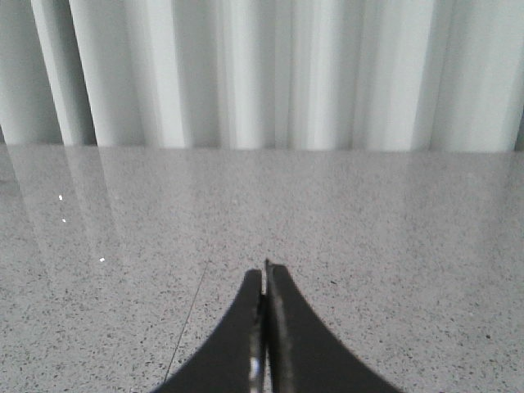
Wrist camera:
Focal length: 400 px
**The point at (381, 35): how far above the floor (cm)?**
Its height is 18.1 centimetres.

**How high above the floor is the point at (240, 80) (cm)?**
It's 11.7 centimetres up.

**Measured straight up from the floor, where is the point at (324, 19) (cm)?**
It's 20.7 centimetres up.

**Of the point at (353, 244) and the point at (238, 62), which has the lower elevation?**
It's the point at (353, 244).

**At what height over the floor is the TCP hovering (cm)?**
I'd estimate 16.2 centimetres.

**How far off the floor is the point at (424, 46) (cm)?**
It's 16.8 centimetres up.

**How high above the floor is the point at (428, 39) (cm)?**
Its height is 17.7 centimetres.

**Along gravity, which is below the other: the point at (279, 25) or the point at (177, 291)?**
The point at (177, 291) is lower.

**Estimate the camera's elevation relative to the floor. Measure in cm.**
The camera is at 24.0 centimetres.

